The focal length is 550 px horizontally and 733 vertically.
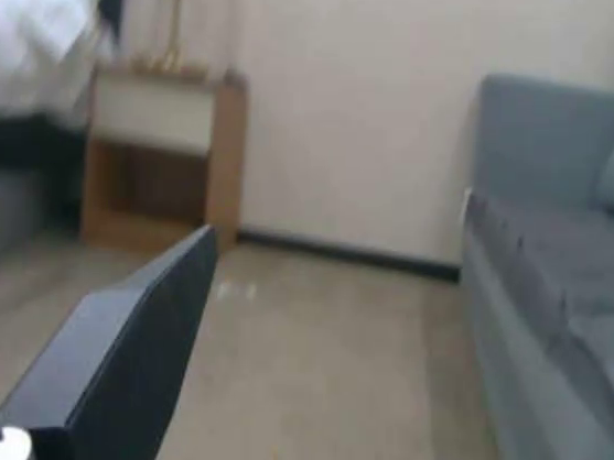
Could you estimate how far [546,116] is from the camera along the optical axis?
5.426 ft

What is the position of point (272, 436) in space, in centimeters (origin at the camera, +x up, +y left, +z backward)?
(-26.9, 5.5, -99.6)

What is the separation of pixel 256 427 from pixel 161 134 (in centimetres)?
90.7

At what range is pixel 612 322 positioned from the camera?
0.551 m

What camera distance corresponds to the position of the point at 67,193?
1974 millimetres

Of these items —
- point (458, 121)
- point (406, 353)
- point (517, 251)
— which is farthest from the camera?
point (458, 121)

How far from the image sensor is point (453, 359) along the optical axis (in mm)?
1361

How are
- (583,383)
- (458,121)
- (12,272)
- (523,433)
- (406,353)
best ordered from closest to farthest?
(583,383) < (523,433) < (406,353) < (12,272) < (458,121)

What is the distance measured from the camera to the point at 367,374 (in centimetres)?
124.3

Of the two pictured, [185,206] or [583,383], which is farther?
[185,206]

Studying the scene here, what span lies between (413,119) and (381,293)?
49.3cm

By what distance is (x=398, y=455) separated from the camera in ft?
3.209

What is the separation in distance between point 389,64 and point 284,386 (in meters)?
1.058

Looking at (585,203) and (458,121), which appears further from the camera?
(458,121)

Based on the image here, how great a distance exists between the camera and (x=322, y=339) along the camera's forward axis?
138.9cm

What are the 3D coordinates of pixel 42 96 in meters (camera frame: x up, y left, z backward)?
(0.269, 0.688, -1.531)

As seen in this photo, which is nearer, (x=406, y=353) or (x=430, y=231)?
(x=406, y=353)

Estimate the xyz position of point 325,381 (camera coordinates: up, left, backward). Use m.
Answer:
(-0.241, -0.045, -1.193)

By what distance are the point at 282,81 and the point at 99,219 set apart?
685 millimetres

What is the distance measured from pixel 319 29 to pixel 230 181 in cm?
50.8

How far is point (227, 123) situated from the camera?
1800mm

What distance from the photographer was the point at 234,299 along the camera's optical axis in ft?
5.149

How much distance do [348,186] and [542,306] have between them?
131.9 cm
